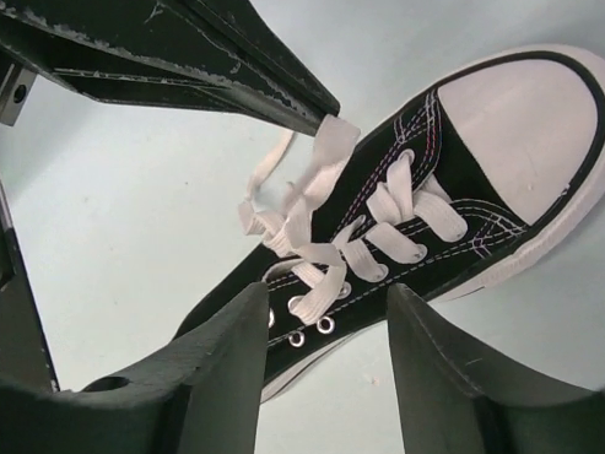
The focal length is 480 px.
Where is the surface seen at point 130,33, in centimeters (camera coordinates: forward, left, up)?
(10.4, 3.6, 4.1)

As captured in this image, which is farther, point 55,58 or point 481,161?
point 481,161

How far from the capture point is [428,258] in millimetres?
184

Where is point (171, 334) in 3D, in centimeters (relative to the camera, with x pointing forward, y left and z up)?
(32.0, 8.6, -7.1)

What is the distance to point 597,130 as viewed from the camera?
159 millimetres

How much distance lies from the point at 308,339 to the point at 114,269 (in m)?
0.196

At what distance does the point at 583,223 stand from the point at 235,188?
19.3 cm

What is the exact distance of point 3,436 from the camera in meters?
0.038

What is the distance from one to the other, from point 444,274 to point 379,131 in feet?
0.237

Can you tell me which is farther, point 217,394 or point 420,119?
point 420,119

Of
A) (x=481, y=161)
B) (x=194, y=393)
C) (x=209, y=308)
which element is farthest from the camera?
(x=209, y=308)

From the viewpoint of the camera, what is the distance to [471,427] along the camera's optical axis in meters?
0.062

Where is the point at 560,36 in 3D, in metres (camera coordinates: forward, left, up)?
(0.206, -0.114, 0.084)

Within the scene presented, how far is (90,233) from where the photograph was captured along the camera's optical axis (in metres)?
0.376

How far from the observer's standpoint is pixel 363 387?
24.2 centimetres

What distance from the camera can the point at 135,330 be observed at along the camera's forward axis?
33.9cm

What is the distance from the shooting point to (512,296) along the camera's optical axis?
0.681ft

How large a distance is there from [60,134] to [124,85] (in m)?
0.294

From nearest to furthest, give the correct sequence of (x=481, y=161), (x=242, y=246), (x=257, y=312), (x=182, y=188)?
1. (x=257, y=312)
2. (x=481, y=161)
3. (x=242, y=246)
4. (x=182, y=188)

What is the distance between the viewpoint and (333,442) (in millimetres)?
249

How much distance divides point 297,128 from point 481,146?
7.2 cm

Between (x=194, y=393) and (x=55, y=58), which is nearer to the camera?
(x=194, y=393)

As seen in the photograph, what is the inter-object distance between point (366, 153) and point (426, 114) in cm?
3.5
